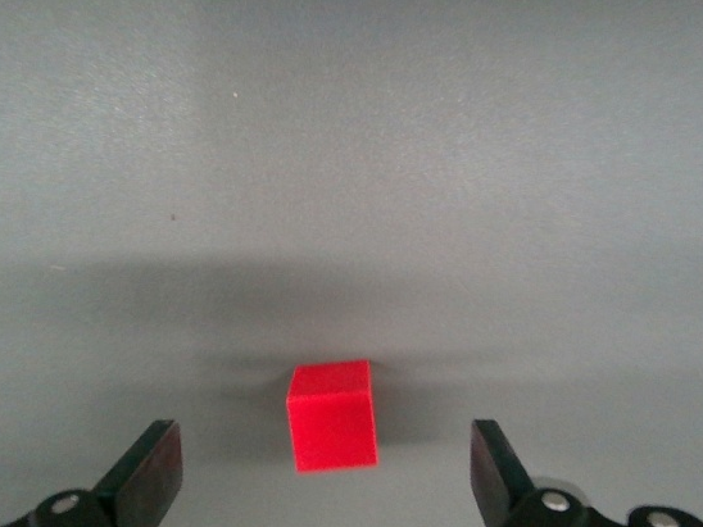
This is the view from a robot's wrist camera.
distance from camera to the red cube at pixel (334, 417)?
Answer: It's 20.3 centimetres away.
How far is the red cube at pixel (334, 417) to pixel (23, 31)?
Answer: Around 21.1 centimetres.
I need to know if pixel (377, 242) is closer than 12 centimetres to the camera. (Y/N)
Answer: N
what is distance of pixel (23, 31) to the camera
Answer: The camera is 21.1 centimetres from pixel (23, 31).
What's the range from the camera to pixel (9, 155)?
Answer: Depth: 21.9 centimetres.
